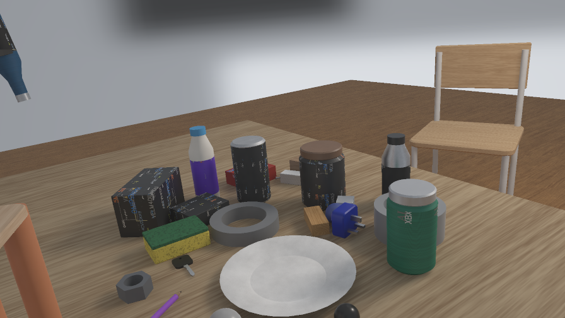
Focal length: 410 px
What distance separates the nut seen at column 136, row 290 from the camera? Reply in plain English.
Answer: Maybe 52.3 centimetres.
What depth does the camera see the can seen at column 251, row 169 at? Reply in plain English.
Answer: Depth: 74.6 centimetres.
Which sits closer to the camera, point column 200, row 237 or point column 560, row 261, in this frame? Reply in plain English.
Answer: Point column 560, row 261 is nearer the lens.
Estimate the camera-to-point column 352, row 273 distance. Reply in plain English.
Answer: I'd estimate 52.1 centimetres.
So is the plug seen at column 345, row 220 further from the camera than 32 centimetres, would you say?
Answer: yes
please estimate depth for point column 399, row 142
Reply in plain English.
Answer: Around 68.8 centimetres.
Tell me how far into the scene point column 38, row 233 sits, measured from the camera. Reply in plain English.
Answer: It's 74.1 centimetres away.
